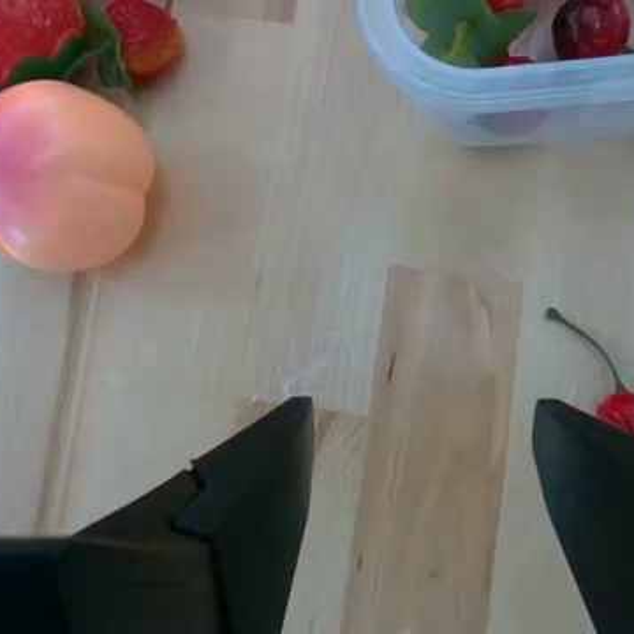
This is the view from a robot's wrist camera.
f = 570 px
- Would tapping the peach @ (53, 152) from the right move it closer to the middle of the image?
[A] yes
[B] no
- [B]
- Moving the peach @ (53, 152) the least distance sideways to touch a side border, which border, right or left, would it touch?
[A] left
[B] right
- [A]
